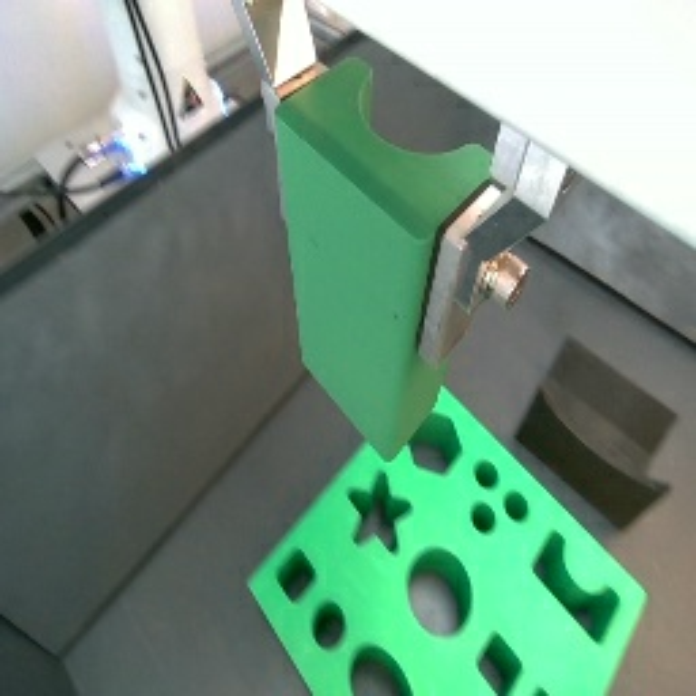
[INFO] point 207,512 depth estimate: 42.2 centimeters
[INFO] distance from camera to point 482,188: 12.2 centimeters
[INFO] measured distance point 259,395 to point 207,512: 10.3 centimeters
